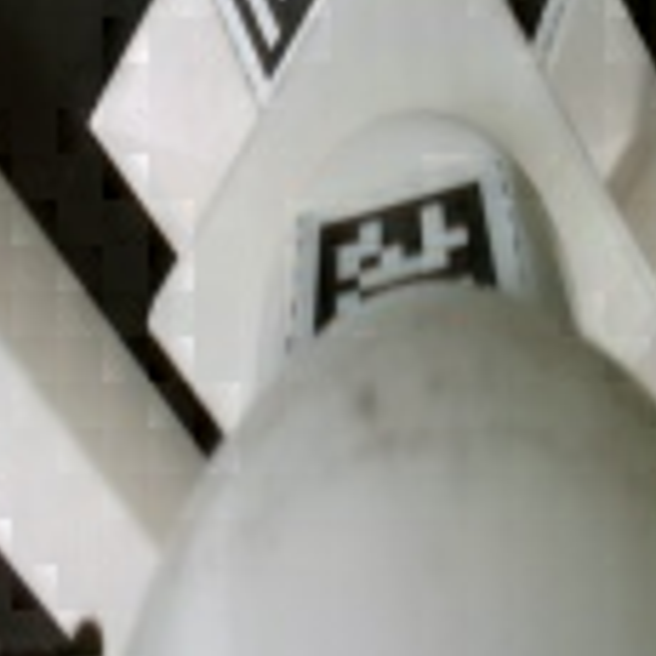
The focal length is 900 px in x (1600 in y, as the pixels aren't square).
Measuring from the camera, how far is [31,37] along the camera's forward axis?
187 millimetres

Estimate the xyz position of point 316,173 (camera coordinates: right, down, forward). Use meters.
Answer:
(-0.002, -0.012, 0.124)

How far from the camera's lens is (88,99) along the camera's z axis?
19.0 centimetres

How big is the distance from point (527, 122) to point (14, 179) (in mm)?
116

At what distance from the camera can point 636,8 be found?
0.186 m

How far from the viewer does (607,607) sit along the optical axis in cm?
6.3

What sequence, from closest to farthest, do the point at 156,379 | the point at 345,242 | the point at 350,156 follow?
the point at 345,242, the point at 350,156, the point at 156,379

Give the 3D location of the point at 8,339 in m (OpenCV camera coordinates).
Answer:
(-0.059, 0.001, 0.173)

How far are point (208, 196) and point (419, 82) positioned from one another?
0.201ft

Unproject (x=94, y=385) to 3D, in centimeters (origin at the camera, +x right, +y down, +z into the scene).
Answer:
(-4.7, 0.6, 18.7)

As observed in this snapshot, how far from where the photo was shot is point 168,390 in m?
0.206

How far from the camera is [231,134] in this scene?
0.561 feet

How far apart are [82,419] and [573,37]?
0.342ft

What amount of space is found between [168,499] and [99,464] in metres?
0.018

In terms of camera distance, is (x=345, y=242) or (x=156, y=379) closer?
(x=345, y=242)

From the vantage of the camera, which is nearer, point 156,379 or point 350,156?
point 350,156

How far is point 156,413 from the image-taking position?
0.201m

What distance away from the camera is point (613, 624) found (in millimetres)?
63

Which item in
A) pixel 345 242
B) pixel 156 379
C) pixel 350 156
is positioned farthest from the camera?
pixel 156 379

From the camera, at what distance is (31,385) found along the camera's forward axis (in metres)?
0.173

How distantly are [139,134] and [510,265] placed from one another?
0.383 feet

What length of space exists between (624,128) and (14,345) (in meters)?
0.120
